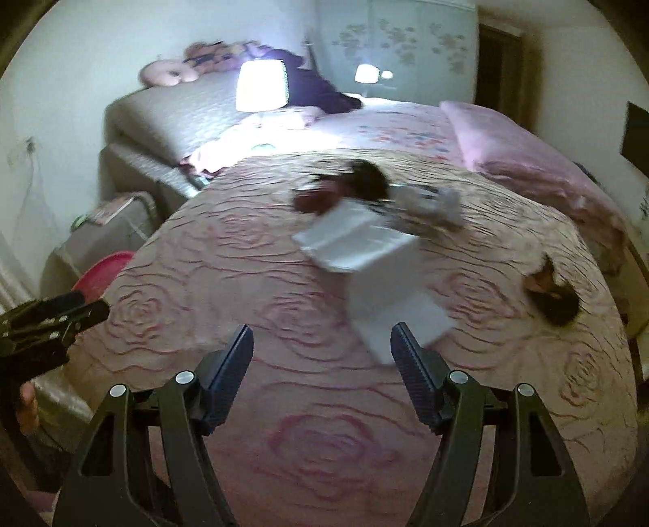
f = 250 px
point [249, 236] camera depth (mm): 236
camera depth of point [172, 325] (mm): 166
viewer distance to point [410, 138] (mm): 923
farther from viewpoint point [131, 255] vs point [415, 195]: point [131, 255]
